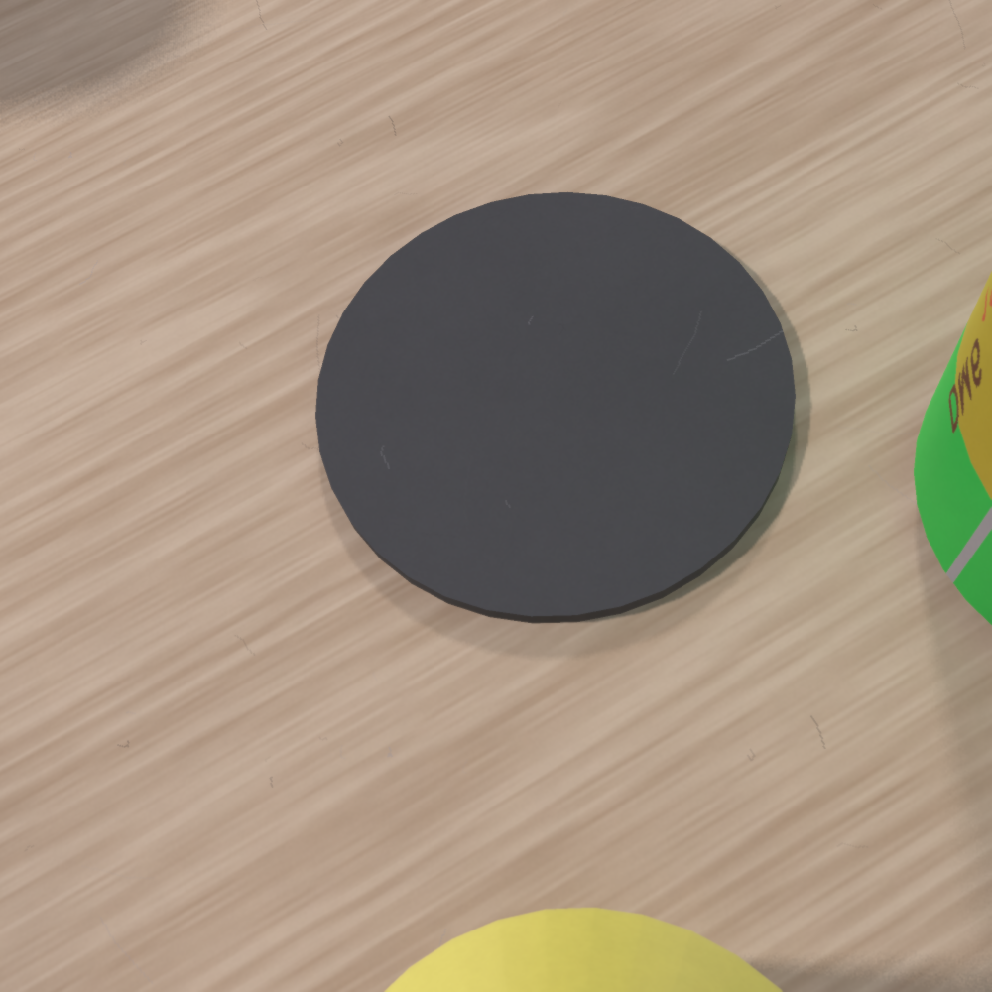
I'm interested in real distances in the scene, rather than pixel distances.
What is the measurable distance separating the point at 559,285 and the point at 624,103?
0.049 metres

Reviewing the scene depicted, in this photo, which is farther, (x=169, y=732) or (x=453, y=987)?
(x=169, y=732)

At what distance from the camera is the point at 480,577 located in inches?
8.43

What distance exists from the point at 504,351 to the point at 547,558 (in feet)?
0.141

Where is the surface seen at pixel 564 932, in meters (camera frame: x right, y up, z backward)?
(0.006, -0.040, -0.112)

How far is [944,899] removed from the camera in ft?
0.621

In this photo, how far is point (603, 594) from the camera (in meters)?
0.211

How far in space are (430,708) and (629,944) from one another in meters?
0.103

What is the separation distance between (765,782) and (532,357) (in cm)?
8.8

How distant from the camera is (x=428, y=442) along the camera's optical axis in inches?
8.89

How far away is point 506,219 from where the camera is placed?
0.802ft

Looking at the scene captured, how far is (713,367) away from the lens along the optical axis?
226 millimetres

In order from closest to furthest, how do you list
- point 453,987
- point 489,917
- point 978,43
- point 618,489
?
point 453,987 < point 489,917 < point 618,489 < point 978,43

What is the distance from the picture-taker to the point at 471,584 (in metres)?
0.214

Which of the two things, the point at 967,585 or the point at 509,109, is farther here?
the point at 509,109

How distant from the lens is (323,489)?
22.9 cm

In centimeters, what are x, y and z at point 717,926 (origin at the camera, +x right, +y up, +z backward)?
(3.5, -6.7, -19.1)
